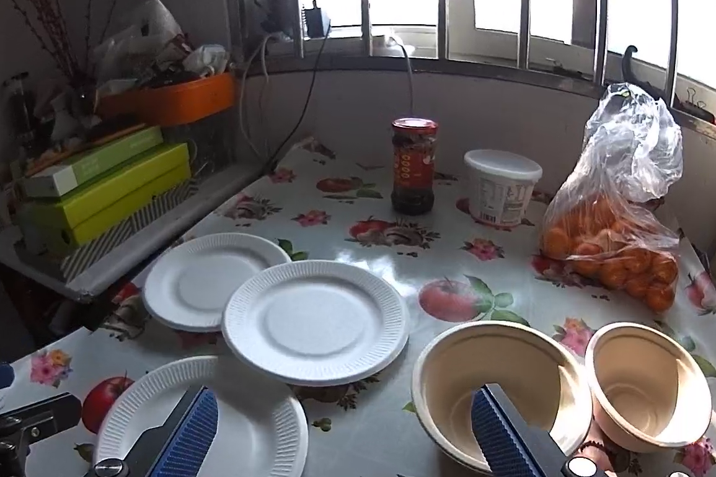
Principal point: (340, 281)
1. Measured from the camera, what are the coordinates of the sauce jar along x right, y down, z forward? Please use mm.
(101, -172, 508)
